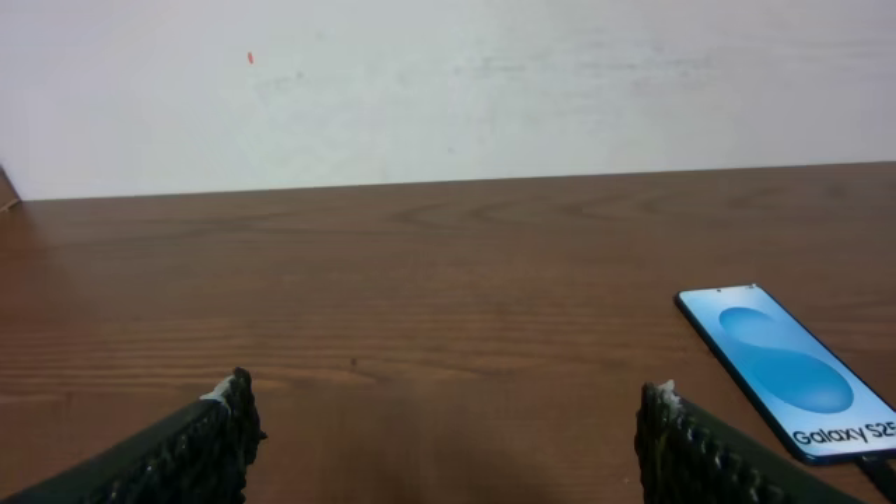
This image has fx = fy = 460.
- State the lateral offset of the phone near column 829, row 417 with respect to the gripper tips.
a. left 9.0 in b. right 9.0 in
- b.
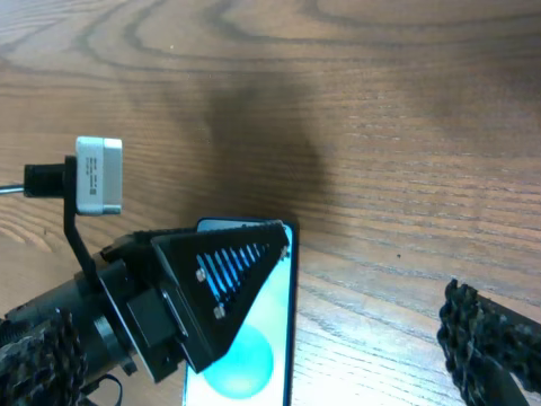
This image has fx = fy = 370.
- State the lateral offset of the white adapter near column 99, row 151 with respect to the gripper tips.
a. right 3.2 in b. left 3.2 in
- b.
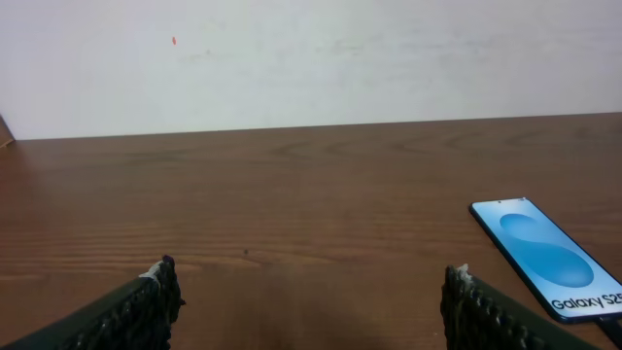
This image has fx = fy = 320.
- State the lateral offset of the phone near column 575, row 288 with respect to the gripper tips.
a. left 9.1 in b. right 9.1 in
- b.
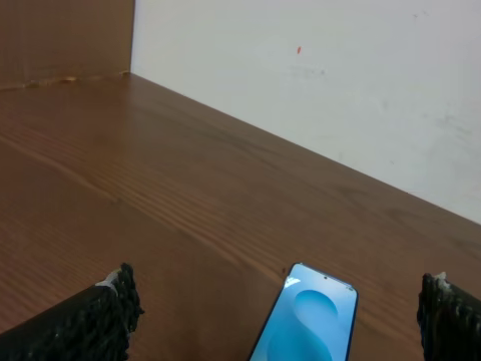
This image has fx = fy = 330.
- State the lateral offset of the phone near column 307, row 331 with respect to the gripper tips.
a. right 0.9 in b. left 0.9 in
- a.
